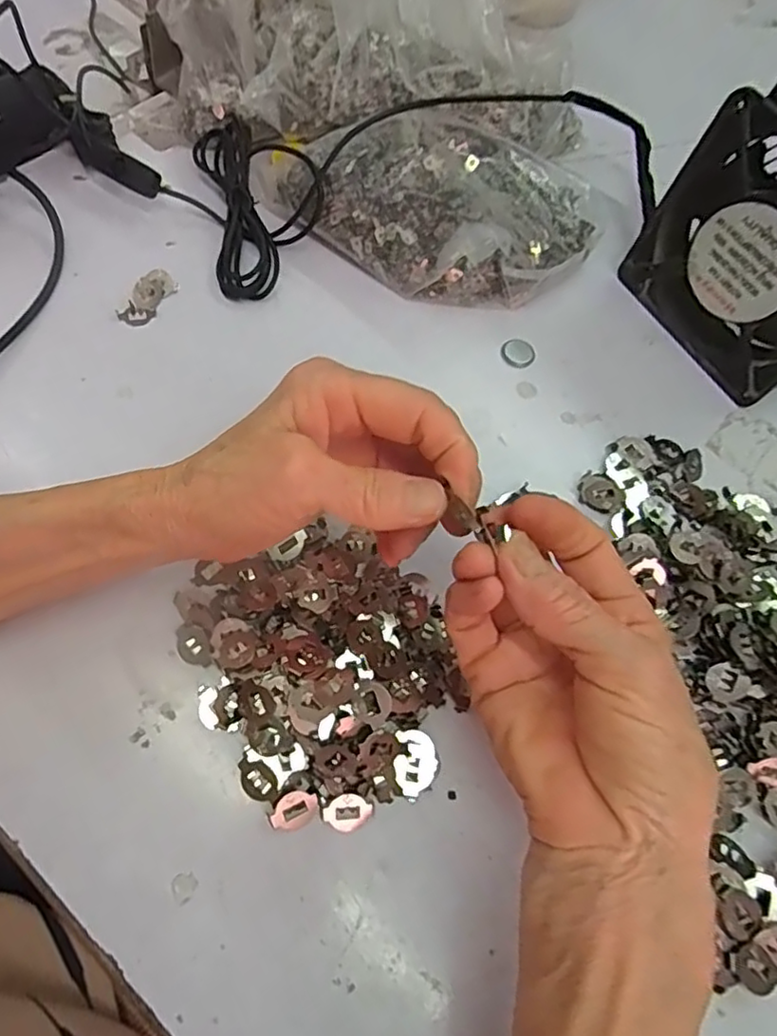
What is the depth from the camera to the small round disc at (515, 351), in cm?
36.7
